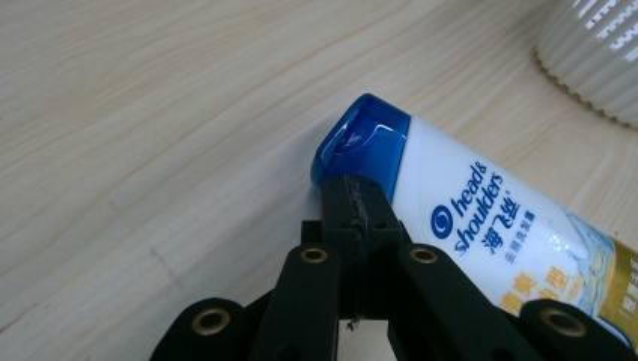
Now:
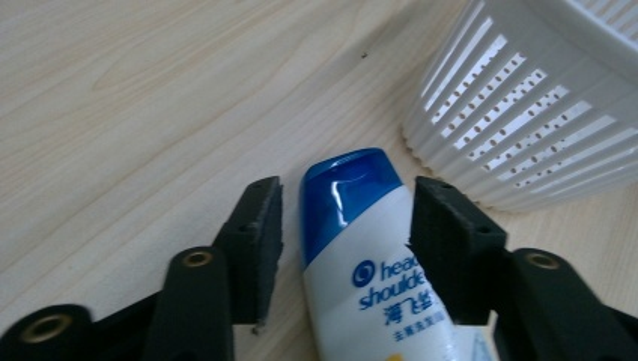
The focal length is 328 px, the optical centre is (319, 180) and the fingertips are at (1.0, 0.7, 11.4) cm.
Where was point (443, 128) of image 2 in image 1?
[600, 29]
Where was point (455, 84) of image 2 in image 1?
out of view
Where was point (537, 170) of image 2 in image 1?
out of view
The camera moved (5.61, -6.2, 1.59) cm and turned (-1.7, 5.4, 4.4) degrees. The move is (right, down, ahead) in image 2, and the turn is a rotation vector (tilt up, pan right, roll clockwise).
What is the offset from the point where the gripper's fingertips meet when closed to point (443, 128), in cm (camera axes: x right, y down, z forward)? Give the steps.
In image 1: (600, 29)
Lens distortion: small
Without the rotation = (600, 29) rotated by (1.7, -5.4, -4.4) degrees = (542, 9)
Shift in y = 9 − 128 = -119 px
Pixels from centre = 9 − 180 = -171 px
Depth = (focal length × move down − pixels from centre × move ahead) ÷ shift = (328 × (-6.2) − (-171) × 1.59) ÷ (-119) = (-2033.6 − (-271.89)) ÷ (-119) = -1761.71 ÷ (-119) = 14.8 cm
Right of the camera = (x − centre x) × depth ÷ focal length = (443 − 319) × 14.8 ÷ 328 = 5.6 cm
Down from the camera = (y − centre y) × depth ÷ focal length = (128 − 180) × 14.8 ÷ 328 = -2.3 cm
Offset = (right, down, depth) − fingertips = (5.6, -2.3, 14.8) − (1.0, 0.7, 11.4) = (4.6, -3.0, 3.4) cm
Between the fingers? no
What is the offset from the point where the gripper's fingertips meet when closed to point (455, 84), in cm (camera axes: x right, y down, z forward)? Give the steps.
In image 1: out of view, so can't triangulate
Depth by eye ≈ 13.1 cm
Right of the camera = (x − centre x) × depth ÷ focal length = (455 − 319) × 13.1 ÷ 328 = 5.4 cm
Down from the camera = (y − centre y) × depth ÷ focal length = (84 − 180) × 13.1 ÷ 328 = -3.8 cm
Offset = (right, down, depth) − fingertips = (5.4, -3.8, 13.1) − (1.0, 0.7, 11.4) = (4.4, -4.5, 1.7) cm
Between the fingers? no
